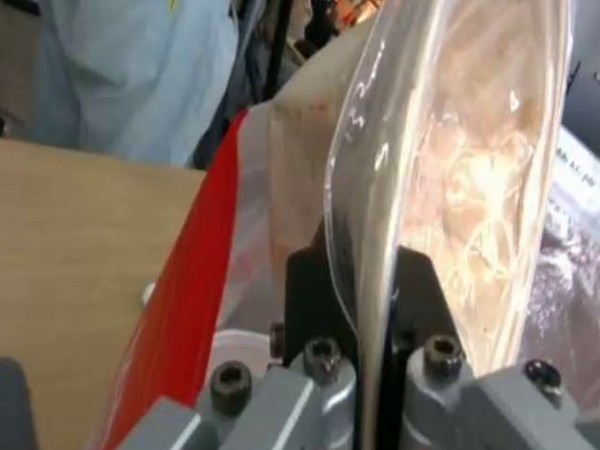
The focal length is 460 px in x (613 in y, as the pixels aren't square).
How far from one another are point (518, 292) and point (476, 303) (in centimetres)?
2.1

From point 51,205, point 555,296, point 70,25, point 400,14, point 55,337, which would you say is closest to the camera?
point 400,14

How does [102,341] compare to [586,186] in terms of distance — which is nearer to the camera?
[586,186]

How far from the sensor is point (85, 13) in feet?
2.446

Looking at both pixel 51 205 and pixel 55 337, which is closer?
pixel 55 337

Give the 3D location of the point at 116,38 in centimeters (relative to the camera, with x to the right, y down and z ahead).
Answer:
(-29.8, -22.8, 75.5)

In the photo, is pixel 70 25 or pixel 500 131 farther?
pixel 70 25

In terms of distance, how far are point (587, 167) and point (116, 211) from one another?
18.56 inches

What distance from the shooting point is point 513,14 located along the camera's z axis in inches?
6.28

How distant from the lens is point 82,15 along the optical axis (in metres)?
0.747

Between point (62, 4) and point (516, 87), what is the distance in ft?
2.613

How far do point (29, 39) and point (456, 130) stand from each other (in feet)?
8.319

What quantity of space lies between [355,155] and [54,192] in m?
0.477

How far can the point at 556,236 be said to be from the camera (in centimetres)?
30.2

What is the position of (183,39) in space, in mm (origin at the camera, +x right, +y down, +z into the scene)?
(-199, -237, 795)

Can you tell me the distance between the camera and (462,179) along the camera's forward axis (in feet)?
0.578

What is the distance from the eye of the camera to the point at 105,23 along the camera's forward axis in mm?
746

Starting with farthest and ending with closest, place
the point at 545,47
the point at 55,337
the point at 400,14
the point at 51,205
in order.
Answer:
1. the point at 51,205
2. the point at 55,337
3. the point at 545,47
4. the point at 400,14

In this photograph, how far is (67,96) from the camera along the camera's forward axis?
32.99 inches

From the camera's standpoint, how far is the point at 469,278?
0.578ft

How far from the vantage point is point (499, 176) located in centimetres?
18.0

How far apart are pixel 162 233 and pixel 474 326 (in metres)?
0.448

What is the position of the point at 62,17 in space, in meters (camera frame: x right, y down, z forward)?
(-0.394, -0.258, 0.770)
